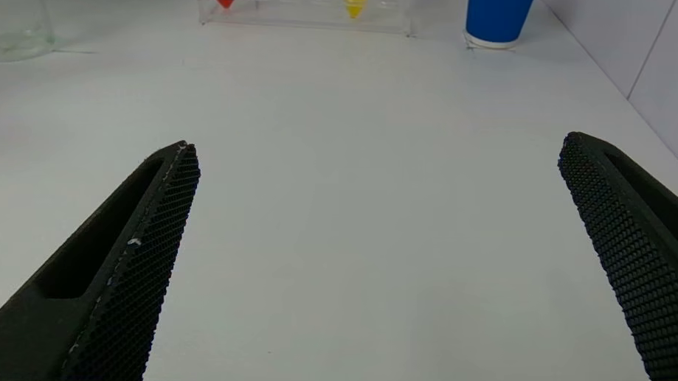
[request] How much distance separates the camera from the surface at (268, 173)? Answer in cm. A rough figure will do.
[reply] 33 cm
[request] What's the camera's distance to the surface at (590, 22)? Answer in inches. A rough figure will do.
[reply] 20 in
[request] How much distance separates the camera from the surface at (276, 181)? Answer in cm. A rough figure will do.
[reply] 32 cm
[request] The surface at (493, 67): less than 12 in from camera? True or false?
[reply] false
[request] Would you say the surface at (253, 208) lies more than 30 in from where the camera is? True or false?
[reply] false
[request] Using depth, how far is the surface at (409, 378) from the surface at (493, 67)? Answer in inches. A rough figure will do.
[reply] 14 in
